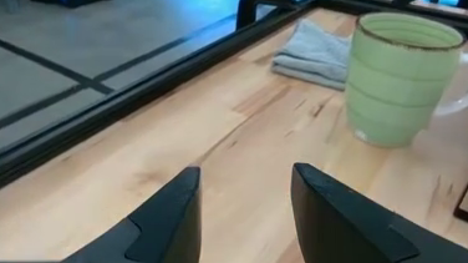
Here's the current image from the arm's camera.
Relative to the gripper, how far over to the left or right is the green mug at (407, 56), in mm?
144 millimetres right
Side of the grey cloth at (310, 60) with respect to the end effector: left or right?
Right
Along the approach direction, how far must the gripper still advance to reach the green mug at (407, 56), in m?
0.212 metres
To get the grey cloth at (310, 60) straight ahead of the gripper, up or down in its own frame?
Down
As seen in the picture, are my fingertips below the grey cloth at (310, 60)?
Yes
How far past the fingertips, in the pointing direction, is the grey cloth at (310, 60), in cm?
38.8 centimetres
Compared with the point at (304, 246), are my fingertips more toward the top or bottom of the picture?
Top
